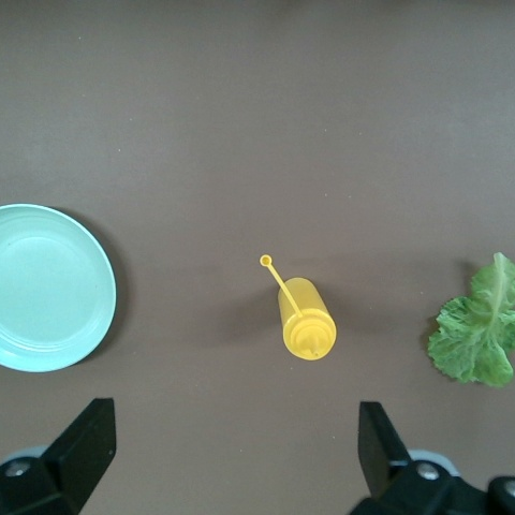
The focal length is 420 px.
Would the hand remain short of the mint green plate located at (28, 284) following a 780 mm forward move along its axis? no
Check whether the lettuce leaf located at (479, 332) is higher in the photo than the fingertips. yes
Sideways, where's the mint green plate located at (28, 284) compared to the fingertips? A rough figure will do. left 27 cm
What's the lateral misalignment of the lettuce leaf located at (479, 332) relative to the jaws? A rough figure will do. right 27 cm
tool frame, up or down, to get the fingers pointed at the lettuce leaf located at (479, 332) down
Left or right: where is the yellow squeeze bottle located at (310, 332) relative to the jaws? right
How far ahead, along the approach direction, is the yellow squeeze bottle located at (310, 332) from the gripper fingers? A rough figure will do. about 19 cm
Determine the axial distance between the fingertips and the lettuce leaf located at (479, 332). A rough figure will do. about 32 cm
